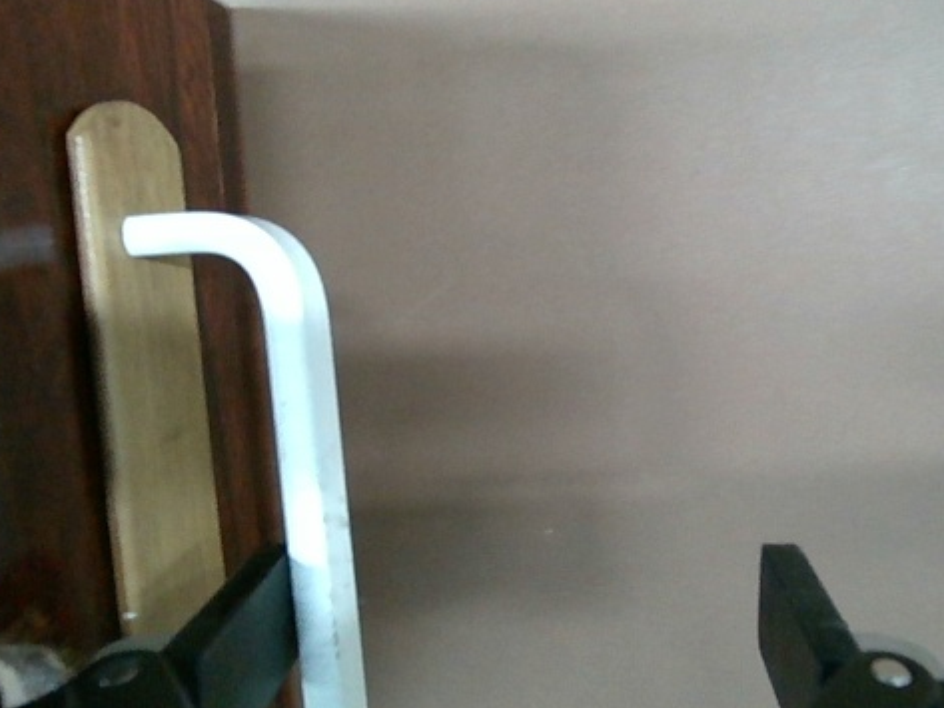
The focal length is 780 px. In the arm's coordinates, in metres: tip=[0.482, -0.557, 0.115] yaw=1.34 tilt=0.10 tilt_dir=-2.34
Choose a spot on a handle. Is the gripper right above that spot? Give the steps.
Handle: pixel (308, 415)
Where the gripper would land: (585, 458)
Offset right in the picture ≈ -0.034 m
Offset up in the picture ≈ 0.044 m
Picture right, in the arm's axes = (cos(yaw), sin(yaw)) = (cos(1.34), sin(1.34)) = (0.229, 0.973)
Picture up, in the arm's axes = (-sin(yaw), cos(yaw)) = (-0.973, 0.229)
Move = offset right × picture right + offset up × picture up = -0.034 × (0.229, 0.973) + 0.044 × (-0.973, 0.229) = (-0.051, -0.023) m
New position = tip + move = (0.482, -0.557) + (-0.051, -0.023) = (0.431, -0.580) m
Distance to move = √((-0.051)² + (-0.023)²) = 0.056 m
Lined up (within 0.02 m)? 0.056 ≥ 0.02, so no
